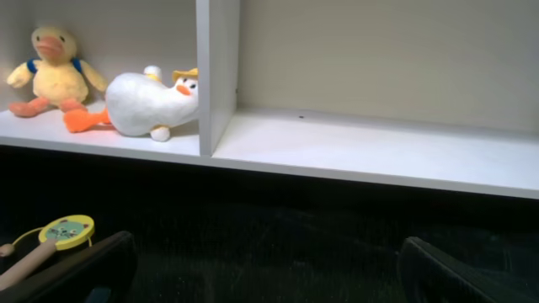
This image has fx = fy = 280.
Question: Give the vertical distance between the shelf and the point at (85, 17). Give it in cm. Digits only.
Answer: 12

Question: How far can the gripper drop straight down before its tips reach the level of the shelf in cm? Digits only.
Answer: 8

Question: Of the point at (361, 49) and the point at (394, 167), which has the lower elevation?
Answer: point at (394, 167)

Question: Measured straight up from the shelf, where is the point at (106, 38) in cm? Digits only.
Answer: 9

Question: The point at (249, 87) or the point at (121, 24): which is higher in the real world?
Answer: point at (121, 24)

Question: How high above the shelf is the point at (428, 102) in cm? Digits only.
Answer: 4

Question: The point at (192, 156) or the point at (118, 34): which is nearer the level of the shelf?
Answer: point at (192, 156)

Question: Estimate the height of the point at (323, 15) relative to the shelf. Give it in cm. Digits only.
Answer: 15

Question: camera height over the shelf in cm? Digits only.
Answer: 16

